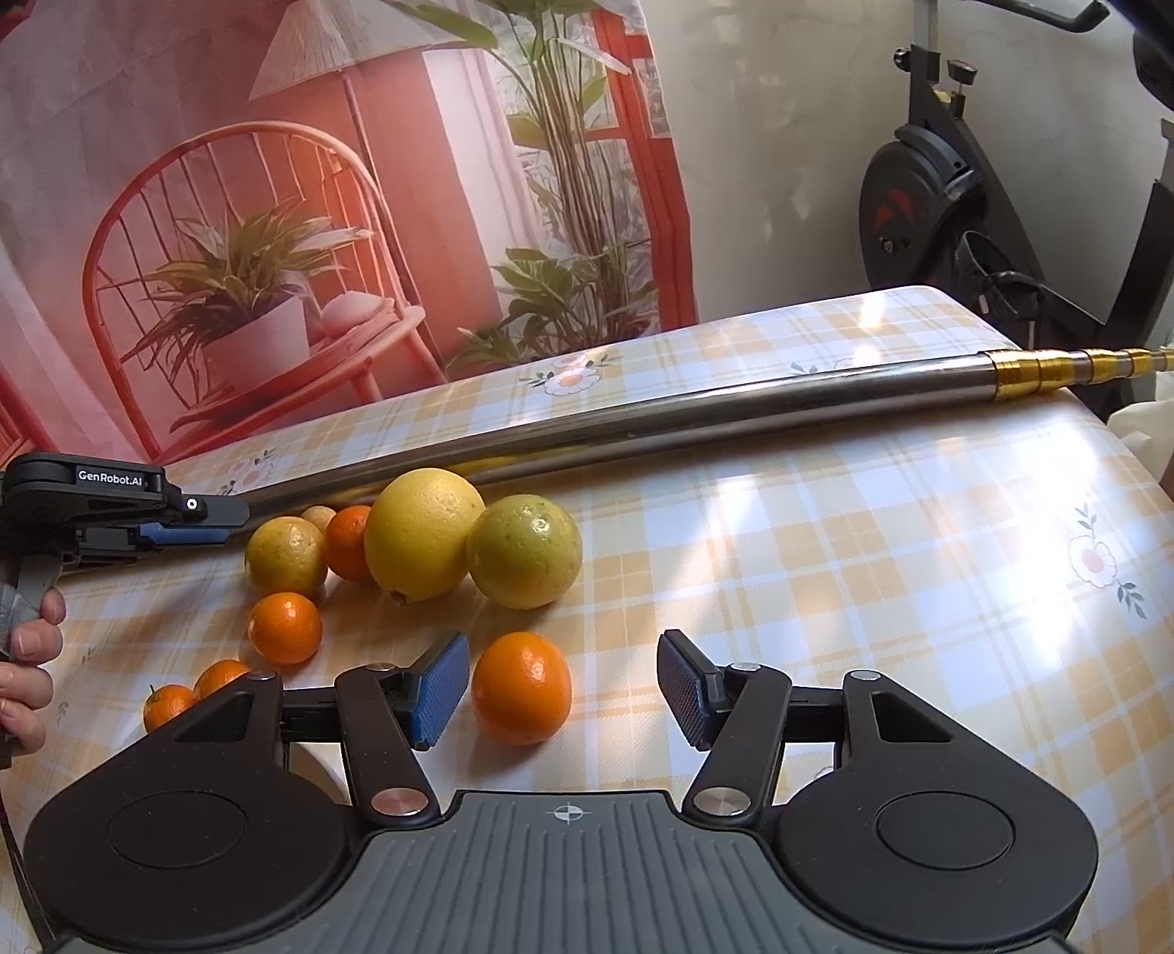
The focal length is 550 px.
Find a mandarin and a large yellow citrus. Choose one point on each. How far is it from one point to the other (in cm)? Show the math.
Mandarin: pixel (344, 534), depth: about 25.2 cm
Large yellow citrus: pixel (422, 518), depth: about 22.5 cm
Difference across the image: about 4.8 cm
Depth difference = 25.2 - 22.5 = 2.7 cm
Distance = sqrt(difference across the image^2 + depth difference^2) = sqrt(4.8^2 + 2.7^2) = 5.5 cm
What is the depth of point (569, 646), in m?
0.22
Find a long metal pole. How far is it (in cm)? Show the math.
Pixel: (674, 422)
Edge pixels: (697, 391), (706, 443)
Apparent size = sqrt((706 - 697)^2 + (443 - 391)^2) = 53 px
Physical size: about 2.6 cm
Depth = focal length * physical size / apparent size = 550 * 2.6 / 53 = 27.0 cm
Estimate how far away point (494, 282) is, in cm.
73.5
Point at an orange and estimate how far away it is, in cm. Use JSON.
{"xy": [519, 677], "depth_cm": 17.6}
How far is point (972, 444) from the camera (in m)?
0.23
